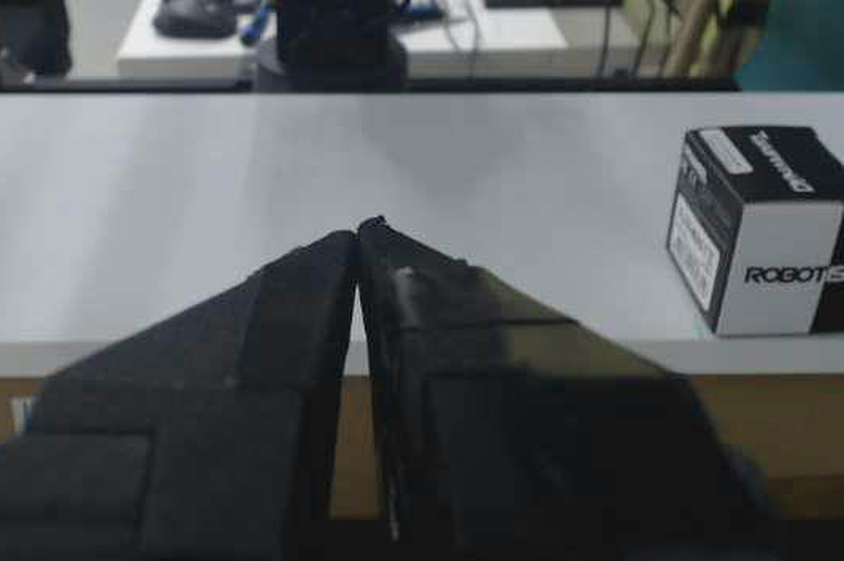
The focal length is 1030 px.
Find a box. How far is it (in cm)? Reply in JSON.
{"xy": [757, 230], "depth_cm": 34.1}
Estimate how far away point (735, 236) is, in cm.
34.3
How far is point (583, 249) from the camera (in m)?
0.41
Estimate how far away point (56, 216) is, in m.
0.44
